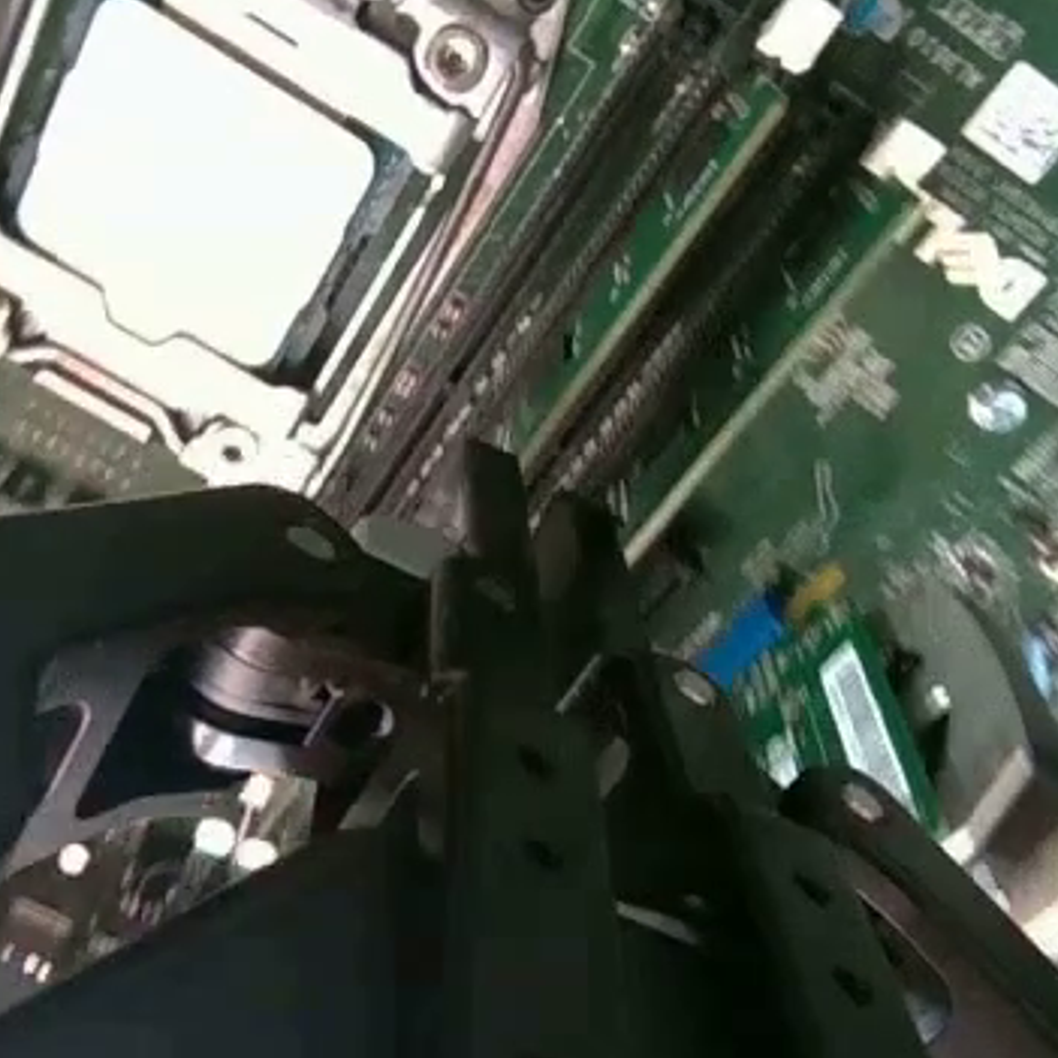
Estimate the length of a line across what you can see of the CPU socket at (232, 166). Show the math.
Real size ≈ 6.9 cm
Endpoints: (2, 84), (462, 248)
Apparent size = sqrt((462 - 2)^2 + (248 - 84)^2) = 488 px
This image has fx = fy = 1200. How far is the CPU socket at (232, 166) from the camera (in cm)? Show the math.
Distance from the camera = focal length * real size / apparent size = 1200 * 6.9 / 488 = 17.0 cm
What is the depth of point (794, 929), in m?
0.09
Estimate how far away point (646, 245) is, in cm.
17.4
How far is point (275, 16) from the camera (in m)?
0.16
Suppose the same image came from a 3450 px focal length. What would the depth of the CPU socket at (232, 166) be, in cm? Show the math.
Distance from the camera = focal length * real size / apparent size = 3450 * 6.9 / 488 = 48.8 cm
